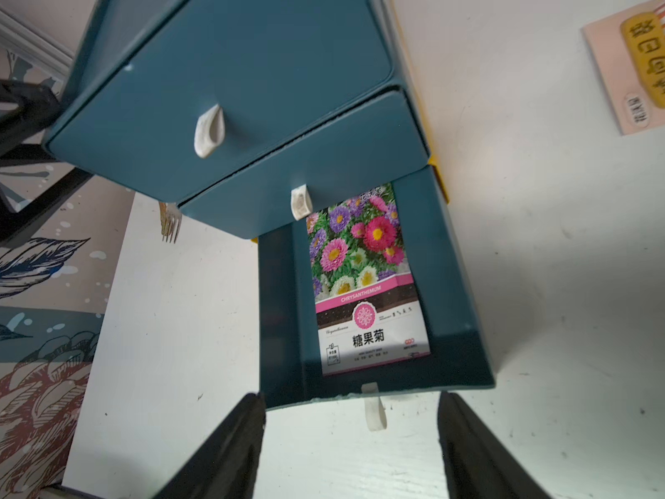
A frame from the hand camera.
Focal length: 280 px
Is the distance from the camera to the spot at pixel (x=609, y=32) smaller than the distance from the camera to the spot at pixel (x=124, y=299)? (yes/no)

yes

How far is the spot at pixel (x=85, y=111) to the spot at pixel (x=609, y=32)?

38.5 centimeters

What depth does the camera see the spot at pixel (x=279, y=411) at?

29.8 centimeters

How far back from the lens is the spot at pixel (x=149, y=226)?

57.3 centimeters

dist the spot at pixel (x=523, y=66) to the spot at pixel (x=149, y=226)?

64.2 centimeters

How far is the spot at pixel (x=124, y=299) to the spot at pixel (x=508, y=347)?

62.0 centimeters

